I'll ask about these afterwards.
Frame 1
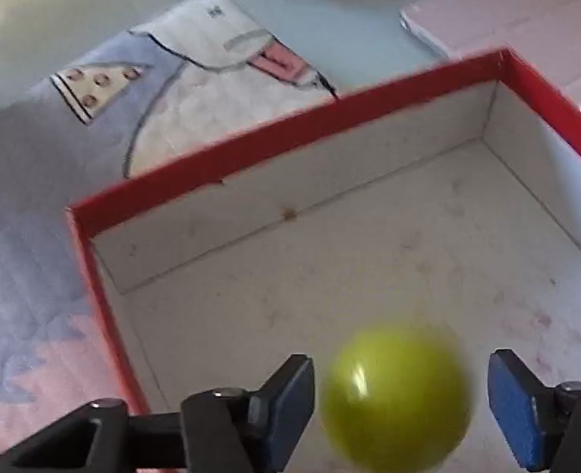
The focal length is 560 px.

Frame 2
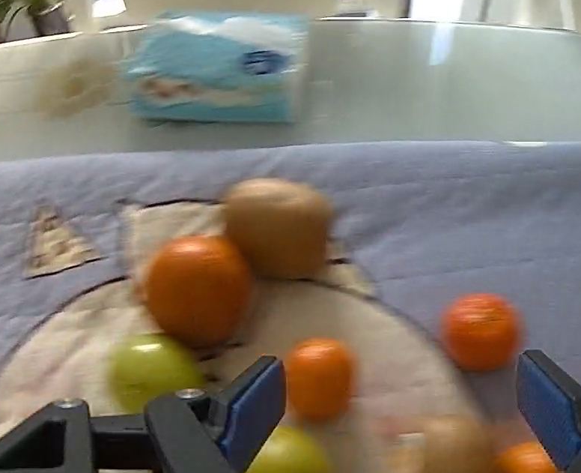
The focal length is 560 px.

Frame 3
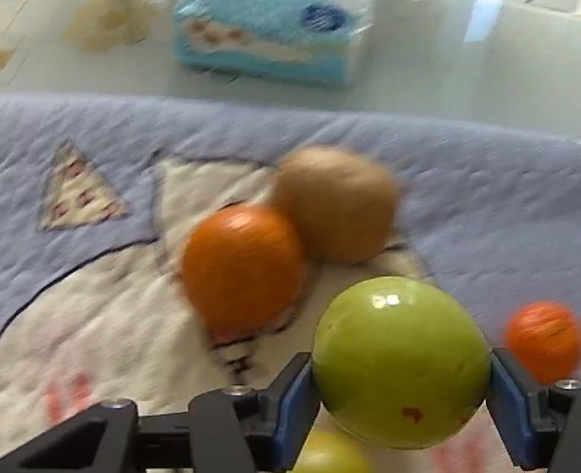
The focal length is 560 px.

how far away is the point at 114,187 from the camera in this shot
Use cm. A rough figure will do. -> 30
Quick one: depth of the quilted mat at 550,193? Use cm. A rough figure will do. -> 31
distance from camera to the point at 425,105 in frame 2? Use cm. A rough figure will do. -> 44
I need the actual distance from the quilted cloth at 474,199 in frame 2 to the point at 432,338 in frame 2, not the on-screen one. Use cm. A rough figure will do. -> 10
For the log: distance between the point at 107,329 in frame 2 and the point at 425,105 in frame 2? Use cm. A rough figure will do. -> 30
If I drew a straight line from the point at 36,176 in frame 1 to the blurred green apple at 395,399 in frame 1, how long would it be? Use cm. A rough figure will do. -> 25
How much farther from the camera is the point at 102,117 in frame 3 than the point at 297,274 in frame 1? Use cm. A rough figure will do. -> 6
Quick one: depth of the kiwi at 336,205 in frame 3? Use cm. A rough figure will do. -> 26
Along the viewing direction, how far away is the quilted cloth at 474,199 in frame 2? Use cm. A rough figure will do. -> 34
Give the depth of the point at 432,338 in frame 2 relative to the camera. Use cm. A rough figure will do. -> 29
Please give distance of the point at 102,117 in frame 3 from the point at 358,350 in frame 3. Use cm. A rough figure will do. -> 26
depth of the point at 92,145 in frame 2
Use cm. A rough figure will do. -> 43
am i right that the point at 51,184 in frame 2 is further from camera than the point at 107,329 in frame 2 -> Yes
